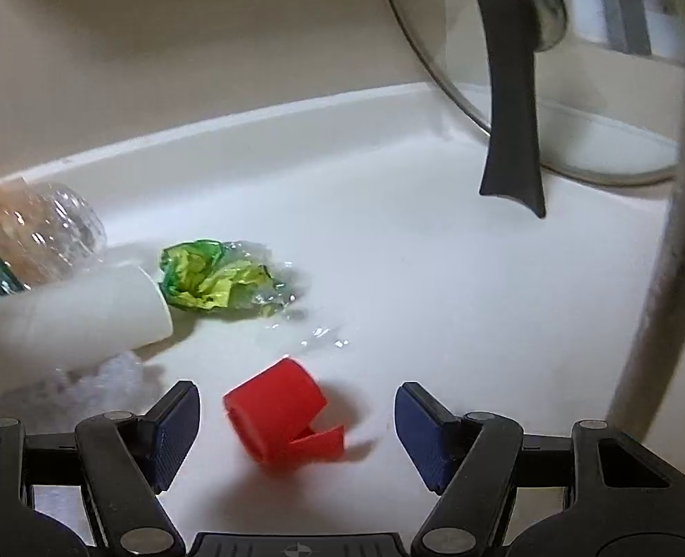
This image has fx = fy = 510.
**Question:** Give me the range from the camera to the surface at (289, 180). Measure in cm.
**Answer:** 43.3 centimeters.

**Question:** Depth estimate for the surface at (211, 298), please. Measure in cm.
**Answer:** 24.6 centimeters.

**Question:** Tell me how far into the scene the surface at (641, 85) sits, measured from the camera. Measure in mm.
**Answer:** 349 millimeters.

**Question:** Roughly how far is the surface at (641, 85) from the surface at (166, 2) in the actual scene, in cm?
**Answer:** 38.1 centimeters.

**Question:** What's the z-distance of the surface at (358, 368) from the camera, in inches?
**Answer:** 9.1 inches.

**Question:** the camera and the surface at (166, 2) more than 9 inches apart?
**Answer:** Yes.

